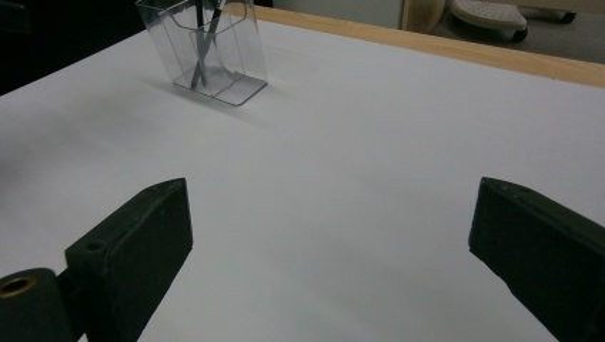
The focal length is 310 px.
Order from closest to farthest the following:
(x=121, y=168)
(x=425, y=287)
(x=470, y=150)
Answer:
(x=425, y=287)
(x=470, y=150)
(x=121, y=168)

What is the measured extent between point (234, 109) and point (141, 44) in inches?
10.93

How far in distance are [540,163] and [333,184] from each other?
6.84 inches

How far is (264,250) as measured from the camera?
0.228 m

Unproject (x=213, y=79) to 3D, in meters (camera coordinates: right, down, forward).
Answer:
(-0.098, -0.102, 0.344)

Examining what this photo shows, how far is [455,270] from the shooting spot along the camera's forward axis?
0.204 metres

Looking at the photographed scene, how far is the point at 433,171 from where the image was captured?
10.34 inches

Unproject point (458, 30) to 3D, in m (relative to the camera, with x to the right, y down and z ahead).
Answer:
(0.869, -0.776, 1.707)

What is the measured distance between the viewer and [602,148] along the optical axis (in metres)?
0.261

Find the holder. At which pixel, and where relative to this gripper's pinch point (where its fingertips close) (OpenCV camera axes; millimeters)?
[203,46], offset (-109, -133, 203)

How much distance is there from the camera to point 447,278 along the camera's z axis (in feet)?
0.657

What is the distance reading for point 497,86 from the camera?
0.336 m

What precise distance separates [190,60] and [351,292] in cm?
29.5

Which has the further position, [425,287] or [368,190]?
[368,190]

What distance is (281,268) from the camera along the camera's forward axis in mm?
217

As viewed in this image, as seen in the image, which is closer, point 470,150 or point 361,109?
point 470,150

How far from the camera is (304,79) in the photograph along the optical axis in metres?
0.384

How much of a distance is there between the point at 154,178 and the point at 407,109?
26.1cm
